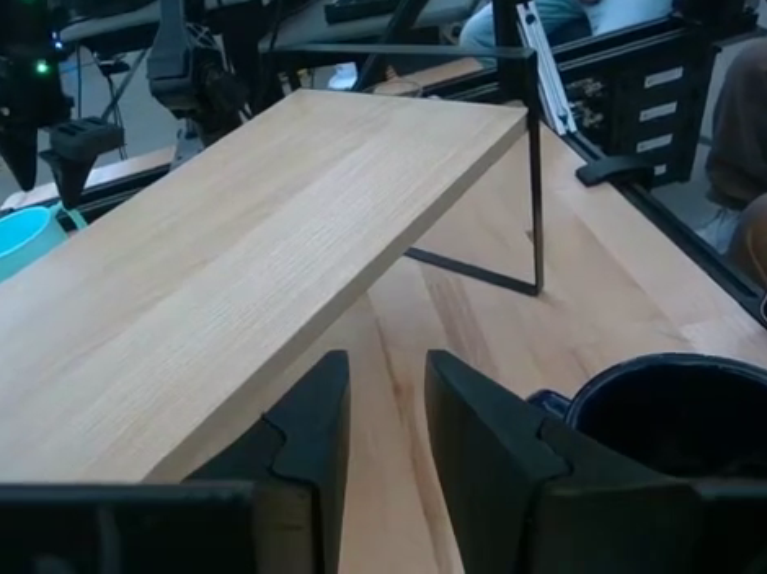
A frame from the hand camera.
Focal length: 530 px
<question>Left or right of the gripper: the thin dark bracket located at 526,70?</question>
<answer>right</answer>
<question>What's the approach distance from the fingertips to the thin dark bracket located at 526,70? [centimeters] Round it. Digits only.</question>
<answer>21</answer>
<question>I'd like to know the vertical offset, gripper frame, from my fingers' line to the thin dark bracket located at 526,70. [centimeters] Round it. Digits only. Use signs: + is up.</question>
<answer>7</answer>
